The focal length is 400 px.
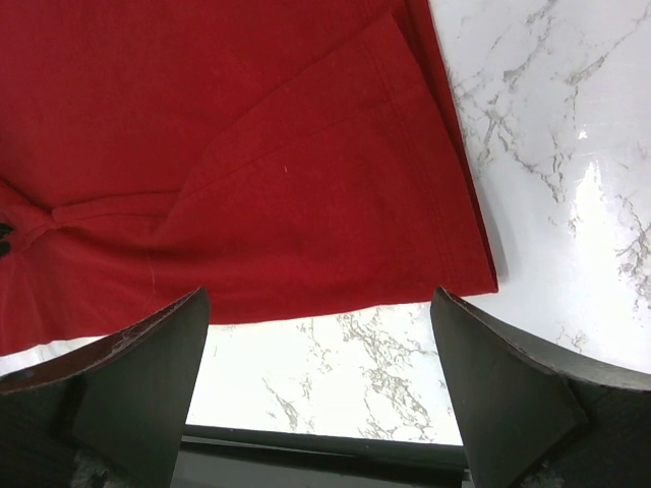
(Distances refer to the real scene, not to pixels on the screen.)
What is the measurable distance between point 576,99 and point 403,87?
0.080 meters

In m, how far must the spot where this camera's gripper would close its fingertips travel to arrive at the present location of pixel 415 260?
0.102

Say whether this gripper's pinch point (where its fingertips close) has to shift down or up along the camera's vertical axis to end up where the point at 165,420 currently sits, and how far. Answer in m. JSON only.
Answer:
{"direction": "down", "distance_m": 0.028}

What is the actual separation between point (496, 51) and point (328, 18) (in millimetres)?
91

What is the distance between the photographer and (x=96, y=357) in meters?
0.086

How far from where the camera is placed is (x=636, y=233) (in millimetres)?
183

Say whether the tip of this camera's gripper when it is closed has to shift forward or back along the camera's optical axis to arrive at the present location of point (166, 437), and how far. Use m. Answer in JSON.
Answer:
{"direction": "back", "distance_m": 0.040}

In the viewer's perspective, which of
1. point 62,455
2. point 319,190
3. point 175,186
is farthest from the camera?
point 175,186

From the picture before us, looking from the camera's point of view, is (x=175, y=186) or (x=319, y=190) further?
(x=175, y=186)

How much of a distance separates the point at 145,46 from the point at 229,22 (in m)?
0.076

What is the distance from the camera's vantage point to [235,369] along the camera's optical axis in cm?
34.1

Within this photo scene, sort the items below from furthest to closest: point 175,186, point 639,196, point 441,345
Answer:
point 175,186 > point 639,196 > point 441,345

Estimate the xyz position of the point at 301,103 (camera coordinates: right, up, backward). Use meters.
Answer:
(-0.013, 0.085, -0.237)

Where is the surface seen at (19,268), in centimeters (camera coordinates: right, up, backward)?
(-35.6, -2.8, -46.1)

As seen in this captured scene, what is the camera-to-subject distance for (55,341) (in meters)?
0.479

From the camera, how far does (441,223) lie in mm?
220

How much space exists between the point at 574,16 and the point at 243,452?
403mm

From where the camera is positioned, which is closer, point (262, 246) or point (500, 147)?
point (500, 147)

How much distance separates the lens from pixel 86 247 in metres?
0.371

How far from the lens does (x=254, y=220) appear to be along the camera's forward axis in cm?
27.8

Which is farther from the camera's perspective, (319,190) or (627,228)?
(319,190)

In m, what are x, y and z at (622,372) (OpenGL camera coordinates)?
(0.057, -0.024, -0.075)

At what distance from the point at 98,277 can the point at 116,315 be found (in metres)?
0.042

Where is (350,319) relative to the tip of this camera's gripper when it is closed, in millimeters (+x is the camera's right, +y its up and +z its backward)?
(20, -30, -123)

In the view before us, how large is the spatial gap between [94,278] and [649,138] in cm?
43.6

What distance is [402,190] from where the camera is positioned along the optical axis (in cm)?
22.6

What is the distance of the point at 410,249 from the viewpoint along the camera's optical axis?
233 millimetres
